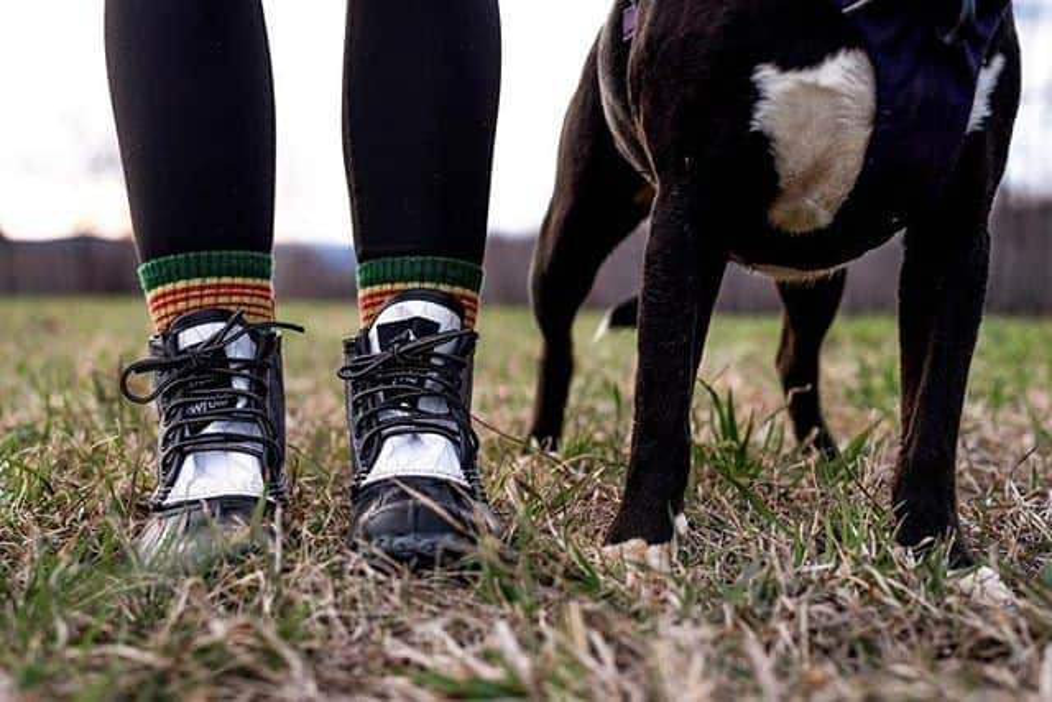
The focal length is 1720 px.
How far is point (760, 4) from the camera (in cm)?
107.1
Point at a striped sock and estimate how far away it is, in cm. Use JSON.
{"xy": [209, 285], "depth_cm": 117.6}
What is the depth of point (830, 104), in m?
1.091
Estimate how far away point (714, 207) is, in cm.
111.9
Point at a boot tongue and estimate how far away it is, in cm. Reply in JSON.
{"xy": [421, 444], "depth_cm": 114.1}
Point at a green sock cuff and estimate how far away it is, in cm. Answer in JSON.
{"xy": [204, 267], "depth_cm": 117.6}
